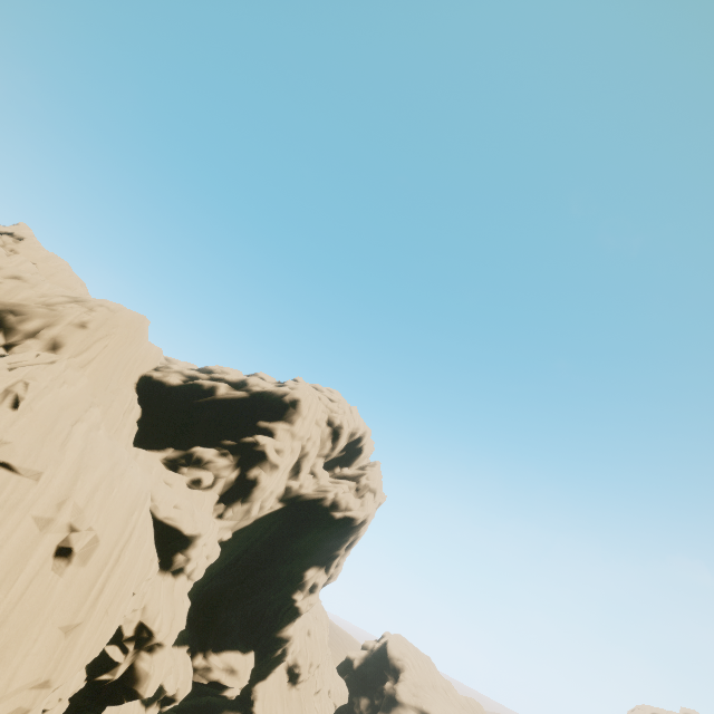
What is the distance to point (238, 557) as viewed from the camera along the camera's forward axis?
36.3 m

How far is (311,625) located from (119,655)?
39553 mm

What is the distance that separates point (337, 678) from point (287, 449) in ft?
173

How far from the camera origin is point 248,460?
104ft

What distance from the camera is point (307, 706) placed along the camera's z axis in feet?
144

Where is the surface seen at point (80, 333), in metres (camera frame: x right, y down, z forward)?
(-18.09, -1.57, 23.39)

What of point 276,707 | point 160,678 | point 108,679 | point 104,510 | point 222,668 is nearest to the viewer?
point 104,510

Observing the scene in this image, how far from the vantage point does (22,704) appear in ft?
41.2

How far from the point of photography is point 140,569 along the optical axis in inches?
726

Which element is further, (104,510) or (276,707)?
(276,707)

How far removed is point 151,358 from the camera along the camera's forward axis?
114 feet

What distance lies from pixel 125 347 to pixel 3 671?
19.9 metres

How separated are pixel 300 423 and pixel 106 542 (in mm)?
20981

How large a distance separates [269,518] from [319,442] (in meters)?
8.93

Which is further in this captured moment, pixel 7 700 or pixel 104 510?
pixel 104 510

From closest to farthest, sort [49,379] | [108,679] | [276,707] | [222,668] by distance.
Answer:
1. [49,379]
2. [108,679]
3. [222,668]
4. [276,707]

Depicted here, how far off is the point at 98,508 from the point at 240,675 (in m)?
31.1

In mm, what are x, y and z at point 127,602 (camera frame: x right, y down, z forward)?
(-11449, 12285, 17828)

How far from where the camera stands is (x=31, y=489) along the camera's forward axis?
47.2ft

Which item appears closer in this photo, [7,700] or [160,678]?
[7,700]

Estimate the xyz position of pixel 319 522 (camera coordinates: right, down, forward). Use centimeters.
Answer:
(-401, 1779, 3834)

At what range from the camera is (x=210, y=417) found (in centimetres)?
3303

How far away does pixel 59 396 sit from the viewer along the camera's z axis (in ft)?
60.6
